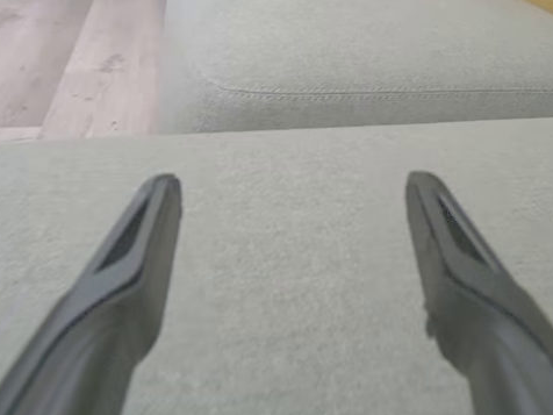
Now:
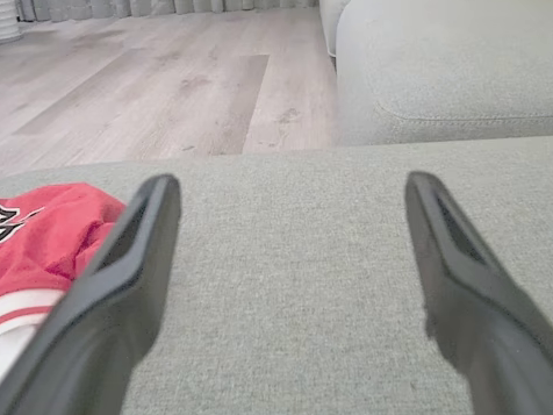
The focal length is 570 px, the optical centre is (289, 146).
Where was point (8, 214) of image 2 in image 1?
out of view
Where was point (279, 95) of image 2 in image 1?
[104, 38]
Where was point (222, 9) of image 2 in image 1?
out of view
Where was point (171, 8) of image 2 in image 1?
out of view
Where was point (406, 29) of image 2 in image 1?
out of view
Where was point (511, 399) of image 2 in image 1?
on the gripper
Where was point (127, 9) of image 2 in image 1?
out of view
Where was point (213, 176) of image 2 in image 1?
out of view
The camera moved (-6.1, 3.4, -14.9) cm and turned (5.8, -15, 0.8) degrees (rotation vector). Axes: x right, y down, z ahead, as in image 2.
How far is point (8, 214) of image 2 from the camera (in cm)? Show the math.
Match in image 1: out of view, so can't triangulate
Depth by eye: about 35.5 cm
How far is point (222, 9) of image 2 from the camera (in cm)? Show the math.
Match in image 1: out of view, so can't triangulate
Depth by eye: about 376.6 cm
